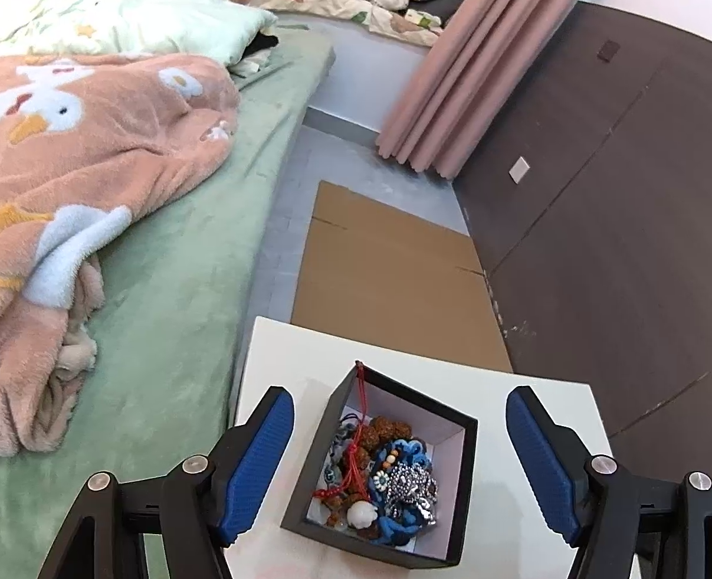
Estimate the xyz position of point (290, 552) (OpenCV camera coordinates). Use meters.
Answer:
(-0.048, 0.169, 0.189)

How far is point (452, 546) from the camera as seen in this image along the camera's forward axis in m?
0.18

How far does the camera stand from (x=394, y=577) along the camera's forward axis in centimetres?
19.7

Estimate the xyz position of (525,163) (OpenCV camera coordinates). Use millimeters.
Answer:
(629, -481, 1206)

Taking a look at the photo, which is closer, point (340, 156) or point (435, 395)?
point (435, 395)

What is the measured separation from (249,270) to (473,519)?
0.31 meters

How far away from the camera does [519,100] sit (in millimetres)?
1329

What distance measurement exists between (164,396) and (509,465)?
30.8 cm

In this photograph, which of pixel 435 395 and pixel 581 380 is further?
pixel 581 380

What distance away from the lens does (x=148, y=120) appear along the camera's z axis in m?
0.36

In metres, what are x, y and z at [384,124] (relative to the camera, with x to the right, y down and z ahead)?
(0.117, -0.768, 1.566)

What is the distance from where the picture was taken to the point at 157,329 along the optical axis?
0.26m

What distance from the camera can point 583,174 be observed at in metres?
0.92

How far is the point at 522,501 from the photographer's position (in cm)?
27.4

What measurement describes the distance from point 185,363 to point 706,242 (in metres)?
0.93

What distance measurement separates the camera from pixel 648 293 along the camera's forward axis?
25.19 inches

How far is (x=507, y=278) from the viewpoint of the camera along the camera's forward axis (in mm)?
1171

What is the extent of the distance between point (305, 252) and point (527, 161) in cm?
88.5

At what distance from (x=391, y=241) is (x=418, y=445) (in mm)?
1020

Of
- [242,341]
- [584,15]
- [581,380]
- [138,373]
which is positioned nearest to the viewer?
[138,373]

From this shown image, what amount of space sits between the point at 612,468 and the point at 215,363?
0.880ft

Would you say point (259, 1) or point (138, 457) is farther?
point (259, 1)

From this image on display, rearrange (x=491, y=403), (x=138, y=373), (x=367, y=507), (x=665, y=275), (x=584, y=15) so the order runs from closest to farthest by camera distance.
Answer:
(x=367, y=507) → (x=138, y=373) → (x=491, y=403) → (x=665, y=275) → (x=584, y=15)
